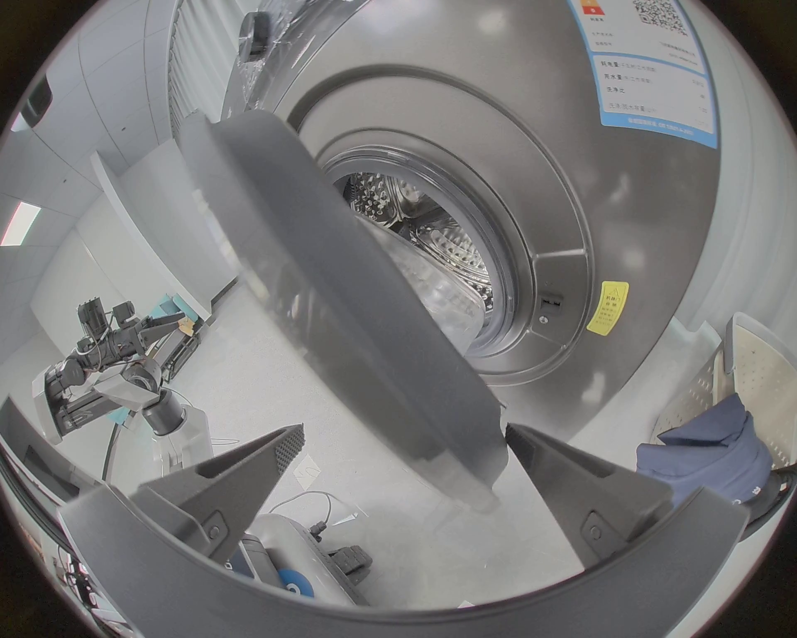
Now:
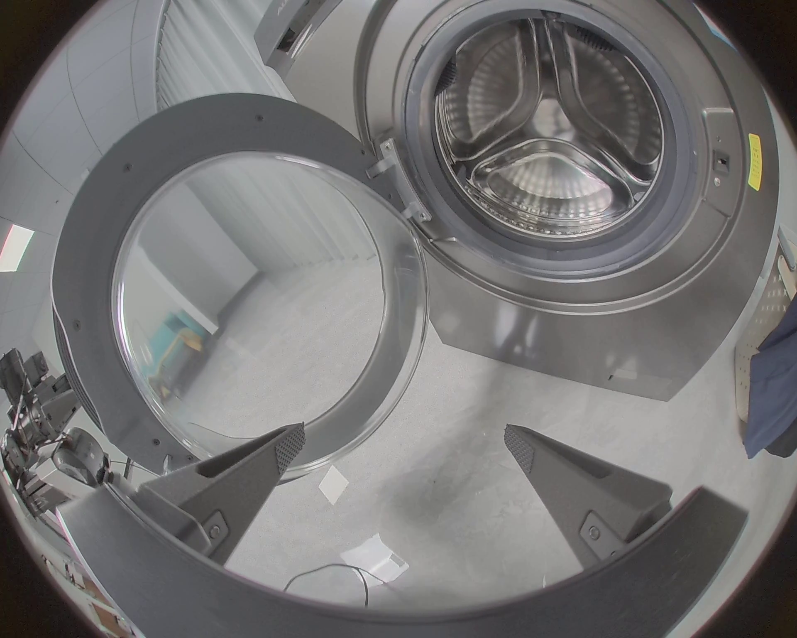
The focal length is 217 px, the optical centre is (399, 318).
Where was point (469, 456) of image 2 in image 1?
[382, 458]
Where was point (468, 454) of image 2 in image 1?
[381, 457]
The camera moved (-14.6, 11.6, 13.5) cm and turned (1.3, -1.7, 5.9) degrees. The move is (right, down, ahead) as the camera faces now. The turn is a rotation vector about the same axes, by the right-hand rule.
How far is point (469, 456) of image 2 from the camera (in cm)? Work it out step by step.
Same point in image 1: (382, 458)
Lens distortion: too large to triangulate
Estimated depth ≈ 41.6 cm
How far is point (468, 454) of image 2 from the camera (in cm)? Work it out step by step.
Same point in image 1: (381, 457)
Lens distortion: too large to triangulate
Estimated depth ≈ 42.0 cm
